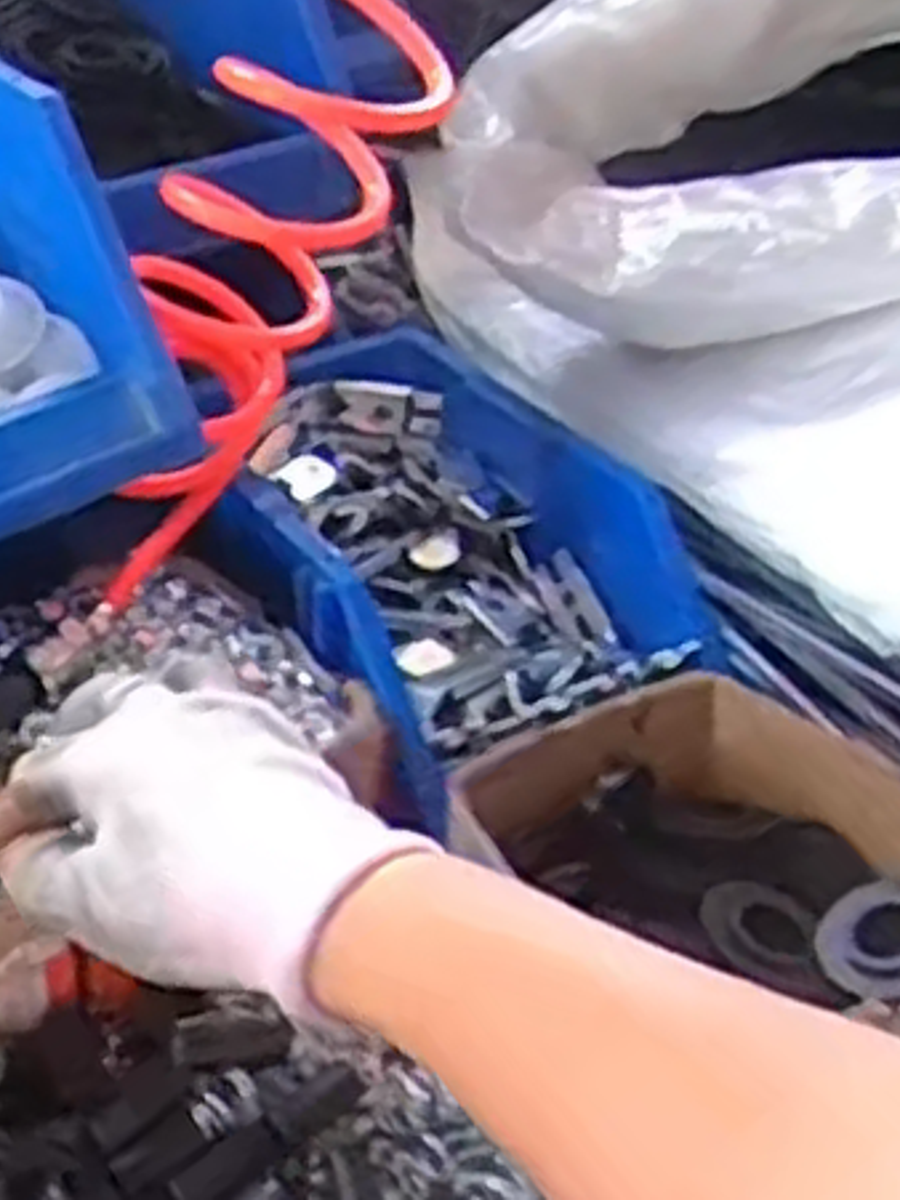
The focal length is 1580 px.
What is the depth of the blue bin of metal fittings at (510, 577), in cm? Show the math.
Edges: (365, 338), (569, 716)
Actual span ≈ 18.6 cm
Span in pixels = √((569 - 365)² + (716 - 338)²) = 430 px
Distance = focal length · actual span / span in pixels = 1580 · 18.6 / 430 = 68.3 cm
